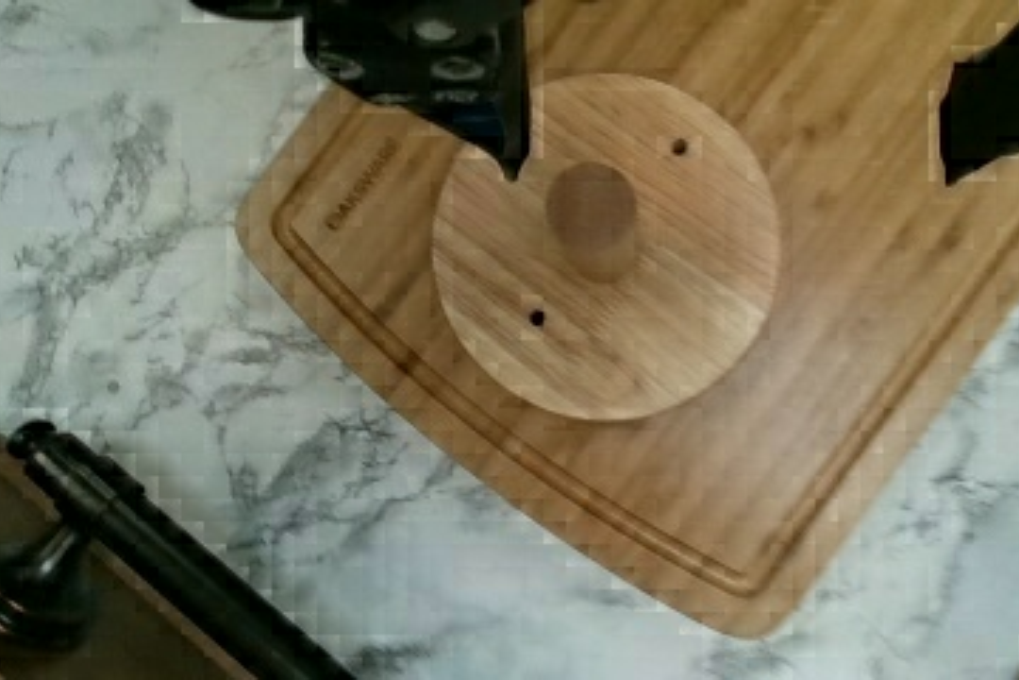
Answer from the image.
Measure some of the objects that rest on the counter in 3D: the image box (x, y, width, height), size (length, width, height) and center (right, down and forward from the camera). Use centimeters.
brown round object: [433, 74, 348, 345], [13.7, 13.4, 11.1], [3.8, -3.8, 34.1] cm

